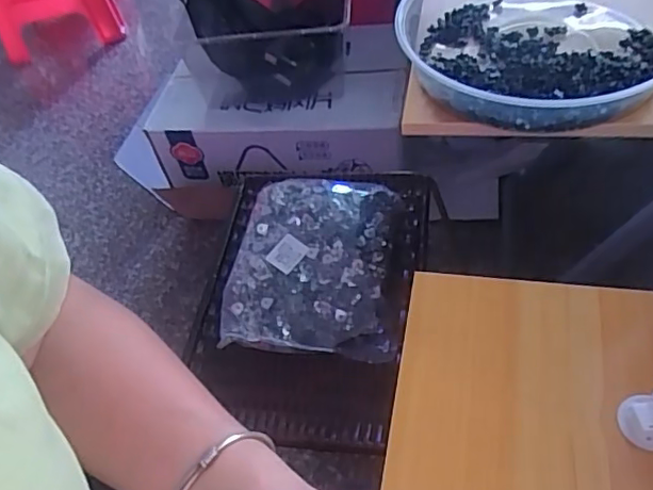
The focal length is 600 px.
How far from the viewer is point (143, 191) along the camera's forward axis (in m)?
1.377

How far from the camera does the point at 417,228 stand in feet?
2.395

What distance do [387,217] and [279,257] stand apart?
0.135 meters

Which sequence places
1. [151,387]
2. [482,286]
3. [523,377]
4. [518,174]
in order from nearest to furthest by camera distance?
1. [151,387]
2. [523,377]
3. [482,286]
4. [518,174]

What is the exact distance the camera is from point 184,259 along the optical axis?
1.222m

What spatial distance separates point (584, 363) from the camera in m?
0.376

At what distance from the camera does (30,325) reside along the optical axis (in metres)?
0.291

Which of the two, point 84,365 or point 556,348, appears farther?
point 556,348

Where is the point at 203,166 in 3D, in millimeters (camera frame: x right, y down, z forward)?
(-241, -152, 1176)

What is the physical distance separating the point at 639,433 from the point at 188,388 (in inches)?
10.03

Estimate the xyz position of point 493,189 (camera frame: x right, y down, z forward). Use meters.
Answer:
(0.328, -0.108, 1.191)

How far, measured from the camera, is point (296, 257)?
632mm

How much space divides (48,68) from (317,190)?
215.9 cm

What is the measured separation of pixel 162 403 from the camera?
0.285 metres

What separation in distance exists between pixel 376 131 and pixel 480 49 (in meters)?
0.471

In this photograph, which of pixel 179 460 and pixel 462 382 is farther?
pixel 462 382

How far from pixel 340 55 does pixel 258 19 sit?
0.185m

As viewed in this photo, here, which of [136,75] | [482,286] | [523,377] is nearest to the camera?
[523,377]

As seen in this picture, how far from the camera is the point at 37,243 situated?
0.309 metres

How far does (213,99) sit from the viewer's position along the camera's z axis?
3.853ft

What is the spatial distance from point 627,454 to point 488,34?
0.392 m

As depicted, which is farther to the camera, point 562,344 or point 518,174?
point 518,174

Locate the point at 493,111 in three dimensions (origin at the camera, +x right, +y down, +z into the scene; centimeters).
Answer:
(12.7, -10.1, 46.5)
